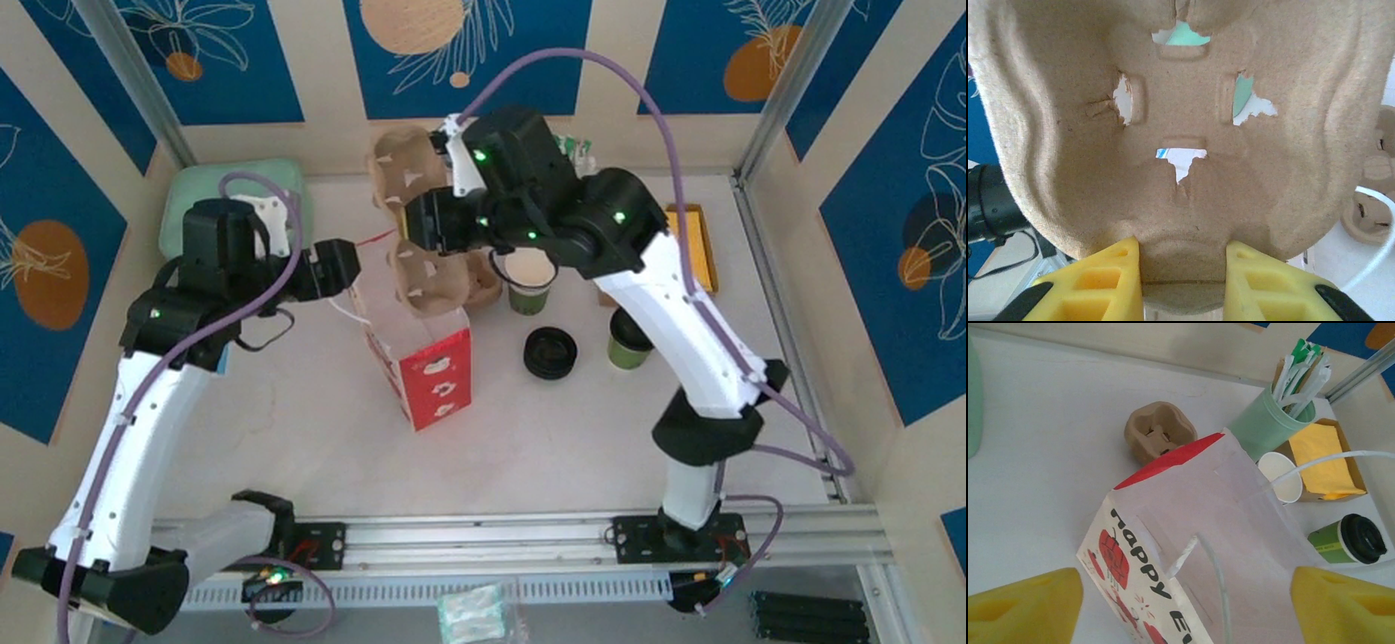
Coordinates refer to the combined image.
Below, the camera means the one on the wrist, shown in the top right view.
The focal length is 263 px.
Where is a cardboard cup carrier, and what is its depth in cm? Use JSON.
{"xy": [1168, 120], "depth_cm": 11.2}
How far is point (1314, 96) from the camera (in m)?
0.073
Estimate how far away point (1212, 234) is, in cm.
8.6
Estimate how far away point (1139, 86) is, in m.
0.105
